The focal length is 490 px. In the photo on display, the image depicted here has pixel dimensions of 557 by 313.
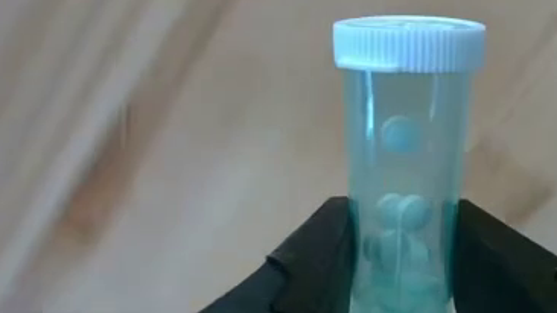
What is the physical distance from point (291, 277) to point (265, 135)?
89 millimetres

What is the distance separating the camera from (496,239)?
0.08 meters

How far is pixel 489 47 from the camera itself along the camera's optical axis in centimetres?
13.8

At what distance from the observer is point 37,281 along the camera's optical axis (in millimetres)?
185

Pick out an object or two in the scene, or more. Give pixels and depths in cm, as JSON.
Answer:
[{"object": "green bottle", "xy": [402, 180], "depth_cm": 9.0}]

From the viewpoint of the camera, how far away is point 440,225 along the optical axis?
9.2cm

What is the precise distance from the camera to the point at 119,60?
156 millimetres

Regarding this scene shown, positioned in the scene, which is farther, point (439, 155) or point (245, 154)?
point (245, 154)

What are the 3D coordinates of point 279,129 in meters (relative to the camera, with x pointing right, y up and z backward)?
(0.001, 0.008, -0.155)

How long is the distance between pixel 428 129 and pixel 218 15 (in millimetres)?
83

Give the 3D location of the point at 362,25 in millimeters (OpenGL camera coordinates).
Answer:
(15, 23, -85)

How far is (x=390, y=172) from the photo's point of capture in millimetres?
90

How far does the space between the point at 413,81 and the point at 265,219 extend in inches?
3.64

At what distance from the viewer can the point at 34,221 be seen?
178mm

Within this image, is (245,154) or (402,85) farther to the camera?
(245,154)

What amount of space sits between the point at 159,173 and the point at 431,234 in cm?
10.0

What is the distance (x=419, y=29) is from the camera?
3.09 inches

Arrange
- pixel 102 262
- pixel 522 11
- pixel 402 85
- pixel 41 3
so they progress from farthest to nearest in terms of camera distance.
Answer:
pixel 102 262 → pixel 41 3 → pixel 522 11 → pixel 402 85
